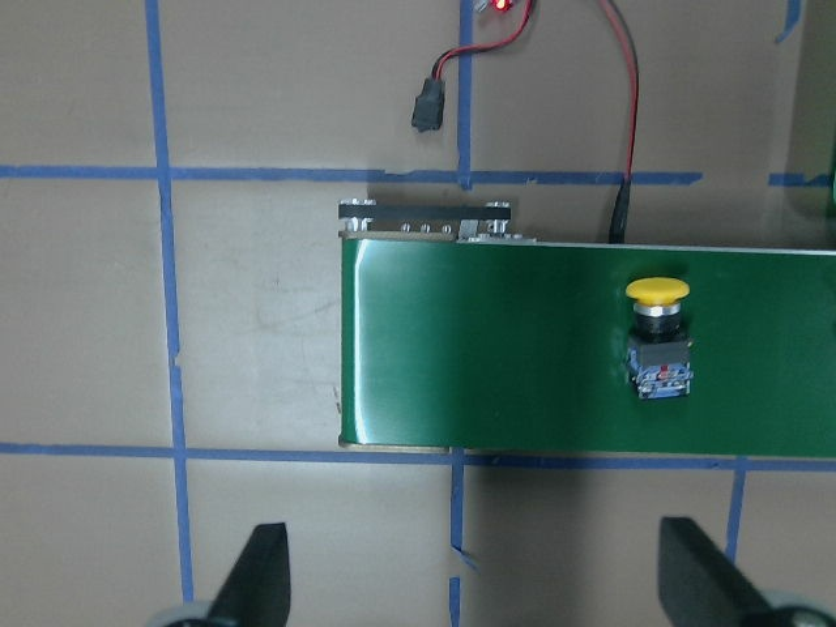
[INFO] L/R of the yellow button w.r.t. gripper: Right
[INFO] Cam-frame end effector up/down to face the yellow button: Up
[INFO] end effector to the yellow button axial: 256 millimetres
